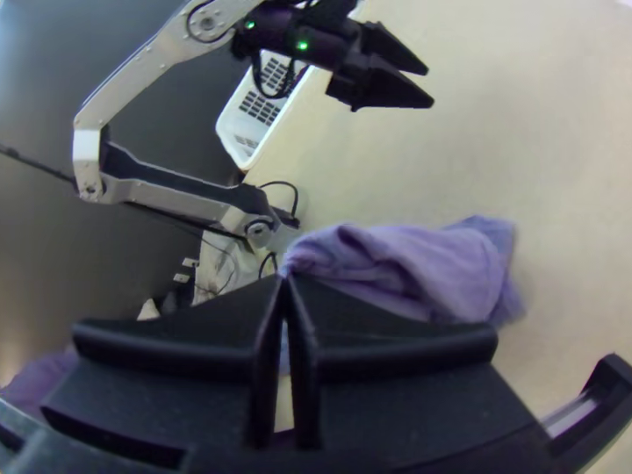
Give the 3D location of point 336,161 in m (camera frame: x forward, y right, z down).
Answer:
(0.533, 0.038, -0.135)

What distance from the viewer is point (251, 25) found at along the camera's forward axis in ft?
0.783

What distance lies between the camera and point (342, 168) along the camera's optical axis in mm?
519

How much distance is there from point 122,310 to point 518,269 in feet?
7.789

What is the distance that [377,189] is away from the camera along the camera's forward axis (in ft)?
1.504

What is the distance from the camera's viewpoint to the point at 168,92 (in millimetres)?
1261

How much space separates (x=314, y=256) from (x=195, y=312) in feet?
0.227

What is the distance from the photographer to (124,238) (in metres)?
1.613

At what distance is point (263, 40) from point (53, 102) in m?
1.518

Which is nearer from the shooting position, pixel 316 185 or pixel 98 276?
pixel 316 185

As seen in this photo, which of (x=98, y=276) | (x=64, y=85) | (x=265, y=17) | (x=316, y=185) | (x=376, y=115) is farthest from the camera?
(x=98, y=276)

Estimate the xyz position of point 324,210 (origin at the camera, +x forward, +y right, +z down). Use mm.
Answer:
(527, 15, -47)

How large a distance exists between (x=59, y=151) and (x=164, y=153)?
0.628 metres

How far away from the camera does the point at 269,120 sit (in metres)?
1.058

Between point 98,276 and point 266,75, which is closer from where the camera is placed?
point 266,75

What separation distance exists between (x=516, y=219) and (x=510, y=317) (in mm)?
113

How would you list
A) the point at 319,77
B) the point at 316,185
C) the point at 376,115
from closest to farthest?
the point at 376,115 < the point at 316,185 < the point at 319,77

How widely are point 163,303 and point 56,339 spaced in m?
1.090

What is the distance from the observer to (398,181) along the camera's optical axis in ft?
1.423

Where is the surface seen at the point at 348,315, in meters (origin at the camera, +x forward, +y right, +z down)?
(0.062, 0.007, 0.017)

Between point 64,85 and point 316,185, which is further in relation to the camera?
point 64,85

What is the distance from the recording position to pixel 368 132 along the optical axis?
494 mm

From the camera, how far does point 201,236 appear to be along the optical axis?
74.70 inches
